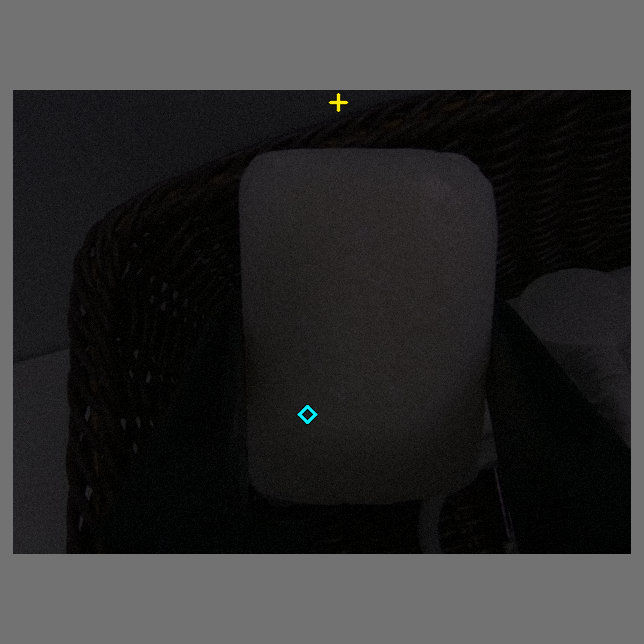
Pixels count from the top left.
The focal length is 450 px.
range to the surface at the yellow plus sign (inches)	5.8
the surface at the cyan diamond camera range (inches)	4.1
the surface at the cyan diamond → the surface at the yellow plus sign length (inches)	4.1
